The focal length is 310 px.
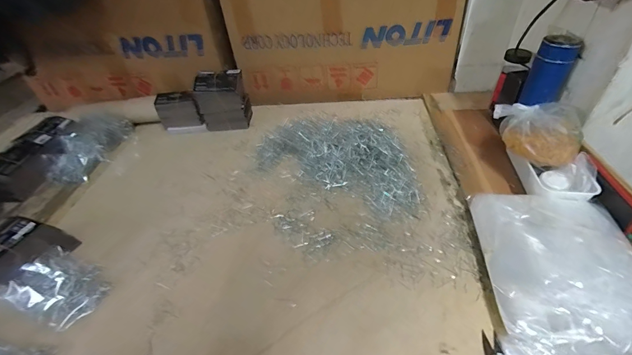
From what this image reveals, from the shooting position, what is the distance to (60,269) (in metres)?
0.502

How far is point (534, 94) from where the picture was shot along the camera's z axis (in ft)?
1.941

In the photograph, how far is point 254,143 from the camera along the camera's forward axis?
0.751 metres

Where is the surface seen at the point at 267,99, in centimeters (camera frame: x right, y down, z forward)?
(-13.5, -22.3, 89.9)

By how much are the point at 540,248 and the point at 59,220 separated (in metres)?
0.818

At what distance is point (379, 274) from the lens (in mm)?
468

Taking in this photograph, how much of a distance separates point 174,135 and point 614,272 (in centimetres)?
88.5

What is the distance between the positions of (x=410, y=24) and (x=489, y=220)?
499 mm

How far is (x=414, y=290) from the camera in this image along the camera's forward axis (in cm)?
44.3

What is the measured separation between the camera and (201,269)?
507mm

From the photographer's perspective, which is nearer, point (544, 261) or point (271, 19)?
point (544, 261)

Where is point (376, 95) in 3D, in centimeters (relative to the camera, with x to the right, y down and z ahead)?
(16.9, -22.8, 85.8)

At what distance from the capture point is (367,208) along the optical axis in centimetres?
56.9

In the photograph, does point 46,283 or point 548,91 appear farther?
point 548,91

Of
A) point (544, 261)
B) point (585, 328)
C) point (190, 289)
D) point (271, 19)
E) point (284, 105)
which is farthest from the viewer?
point (284, 105)

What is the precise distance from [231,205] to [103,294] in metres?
0.231

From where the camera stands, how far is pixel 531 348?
1.163 ft

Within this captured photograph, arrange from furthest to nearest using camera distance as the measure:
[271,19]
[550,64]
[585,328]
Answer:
[271,19] → [550,64] → [585,328]

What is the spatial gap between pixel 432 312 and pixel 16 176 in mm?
801

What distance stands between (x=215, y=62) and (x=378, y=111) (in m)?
0.445

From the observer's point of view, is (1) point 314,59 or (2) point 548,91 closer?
(2) point 548,91

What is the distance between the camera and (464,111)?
778 mm

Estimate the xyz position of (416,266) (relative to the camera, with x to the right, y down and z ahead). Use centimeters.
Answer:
(15.5, 13.6, 47.2)
